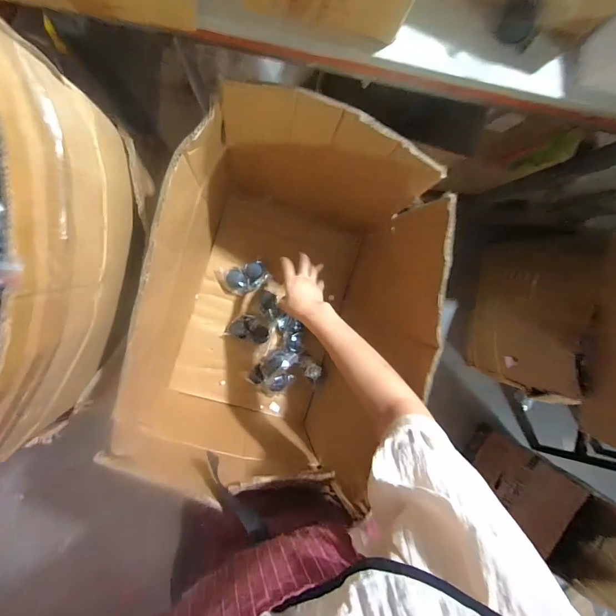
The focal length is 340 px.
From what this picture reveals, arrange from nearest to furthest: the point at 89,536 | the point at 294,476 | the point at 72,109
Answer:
the point at 72,109 < the point at 294,476 < the point at 89,536

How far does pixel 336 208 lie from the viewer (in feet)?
2.87

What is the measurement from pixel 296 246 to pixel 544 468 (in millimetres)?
1162

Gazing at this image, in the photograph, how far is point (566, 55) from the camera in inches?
19.74

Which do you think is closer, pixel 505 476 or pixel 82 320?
pixel 82 320

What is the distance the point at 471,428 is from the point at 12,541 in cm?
175.5

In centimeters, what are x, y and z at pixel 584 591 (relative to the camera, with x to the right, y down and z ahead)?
(94.1, 96.5, 114.2)

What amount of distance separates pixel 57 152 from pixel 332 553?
1.354ft

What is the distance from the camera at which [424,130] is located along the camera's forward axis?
787 mm

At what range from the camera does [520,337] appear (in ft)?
3.79

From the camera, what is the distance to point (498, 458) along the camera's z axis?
4.125 ft

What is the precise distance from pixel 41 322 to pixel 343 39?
47.5 centimetres

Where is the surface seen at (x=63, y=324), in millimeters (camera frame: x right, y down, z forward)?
(-230, 15, 316)

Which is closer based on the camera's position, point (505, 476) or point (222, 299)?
point (222, 299)

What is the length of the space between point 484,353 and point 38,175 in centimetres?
145.3

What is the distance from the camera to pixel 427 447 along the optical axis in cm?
34.8

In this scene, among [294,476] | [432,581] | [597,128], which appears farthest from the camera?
[597,128]

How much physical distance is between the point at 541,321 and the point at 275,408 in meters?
0.89

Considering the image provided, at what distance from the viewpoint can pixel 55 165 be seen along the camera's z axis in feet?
0.89

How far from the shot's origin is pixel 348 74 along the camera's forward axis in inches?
21.22

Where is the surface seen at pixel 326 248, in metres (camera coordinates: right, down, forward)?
(0.049, -0.162, 0.919)

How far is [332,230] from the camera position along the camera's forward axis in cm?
90.0

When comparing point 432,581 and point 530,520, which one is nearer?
point 432,581
